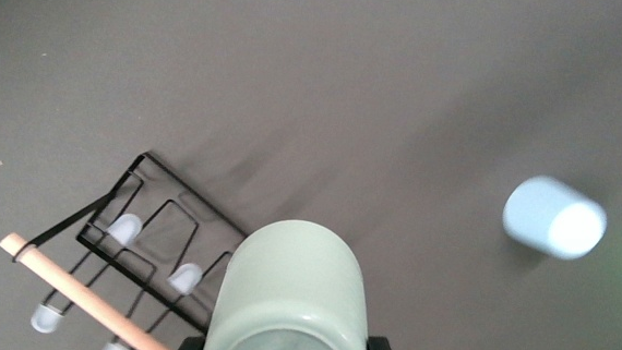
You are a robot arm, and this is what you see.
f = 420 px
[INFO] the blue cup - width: 4.1 inches
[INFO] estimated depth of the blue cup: 16.8 inches
